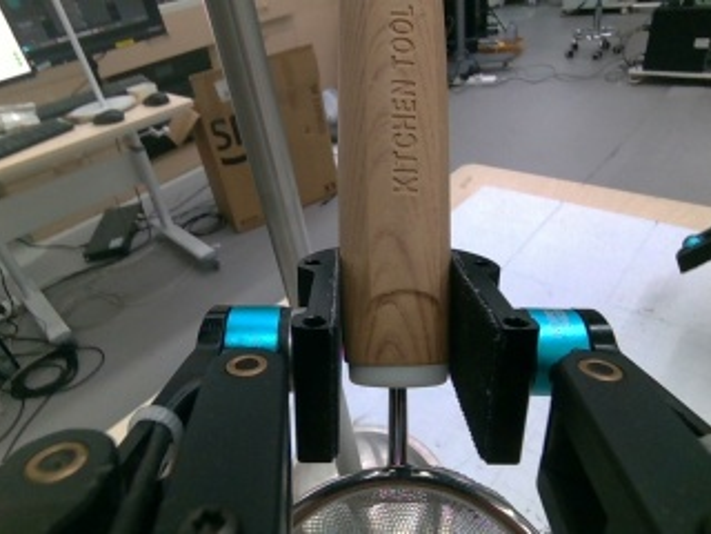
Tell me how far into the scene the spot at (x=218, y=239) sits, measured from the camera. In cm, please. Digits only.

201.8

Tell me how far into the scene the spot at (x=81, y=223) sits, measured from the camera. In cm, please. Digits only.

229.5

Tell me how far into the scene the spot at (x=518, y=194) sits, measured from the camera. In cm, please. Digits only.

75.0

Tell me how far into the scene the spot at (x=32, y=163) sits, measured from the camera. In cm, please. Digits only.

125.9

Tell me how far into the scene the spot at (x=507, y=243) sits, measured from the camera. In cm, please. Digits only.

64.7

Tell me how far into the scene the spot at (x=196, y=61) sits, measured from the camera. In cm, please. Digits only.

248.7

